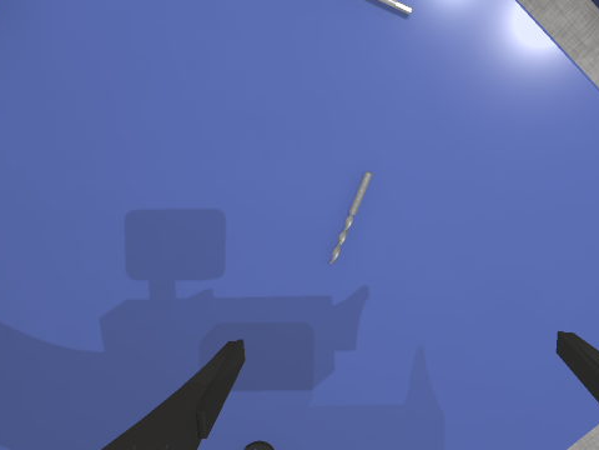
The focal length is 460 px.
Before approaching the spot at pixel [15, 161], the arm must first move 243 millimetres to the left and 39 millimetres up.
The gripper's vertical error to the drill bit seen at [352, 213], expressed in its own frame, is 7 millimetres up.
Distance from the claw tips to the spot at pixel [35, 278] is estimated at 310 millimetres.
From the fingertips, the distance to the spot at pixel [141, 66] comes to 255 millimetres.
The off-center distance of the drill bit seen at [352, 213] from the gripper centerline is 17 millimetres to the left.
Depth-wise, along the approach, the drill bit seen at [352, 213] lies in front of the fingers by 171 millimetres.
